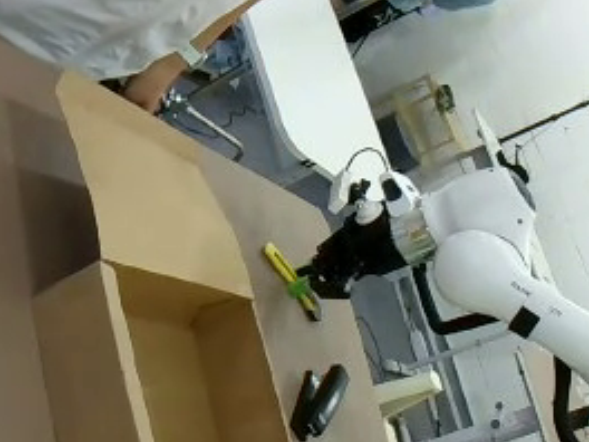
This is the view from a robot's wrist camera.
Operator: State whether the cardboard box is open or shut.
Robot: Open
Operator: Looking at this photo, would you say the box near (161, 351) is nearer to the camera than point (552, 108)? (yes/no)
Robot: yes
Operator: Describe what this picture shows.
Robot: A white robot arm with a black gripper reaches over a table holding a cardboard box, a yellow tool and a black object, with a person in light clothing nearby.
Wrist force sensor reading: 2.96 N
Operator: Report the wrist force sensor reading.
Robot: The wrist force sensor reads 2.96 N.
Operator: Tell me how far into the scene point (387, 255) sits, measured from the camera. Round it.
Robot: 1.06 m
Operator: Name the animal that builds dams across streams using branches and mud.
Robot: The beaver builds dams across streams using branches and mud.
Operator: How far off is point (271, 195) from whoever took this picture? Round it.
Robot: 1.22 m
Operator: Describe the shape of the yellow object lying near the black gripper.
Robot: Long and thin
Operator: Looking at this photo, what's the depth of point (248, 255)? Round it.
Robot: 1.06 m
